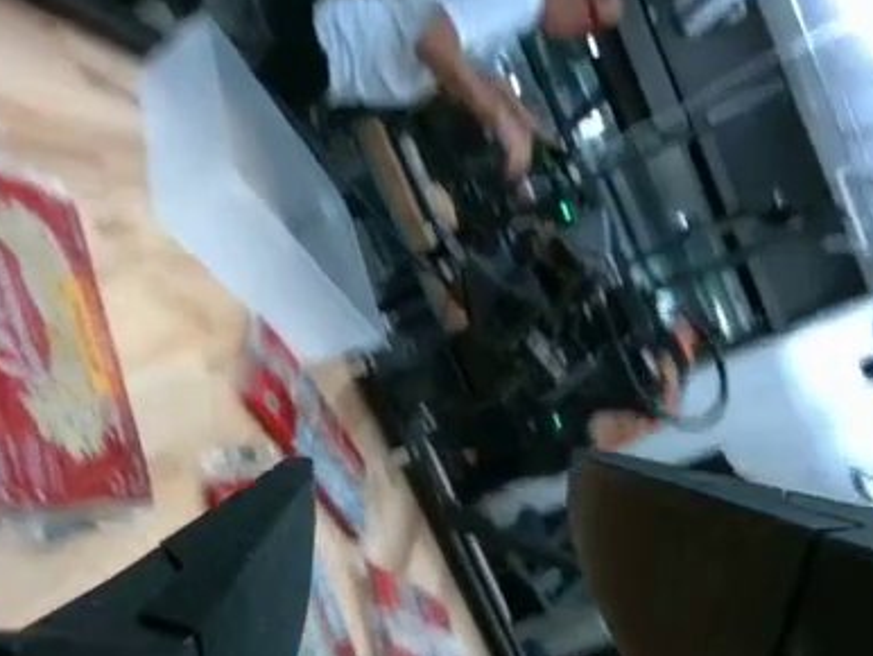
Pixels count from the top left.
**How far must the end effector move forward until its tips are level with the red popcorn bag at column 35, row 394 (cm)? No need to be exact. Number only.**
17

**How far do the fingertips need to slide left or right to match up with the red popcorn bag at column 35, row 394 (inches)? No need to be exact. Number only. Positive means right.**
-6

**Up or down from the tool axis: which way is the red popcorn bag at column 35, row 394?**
down

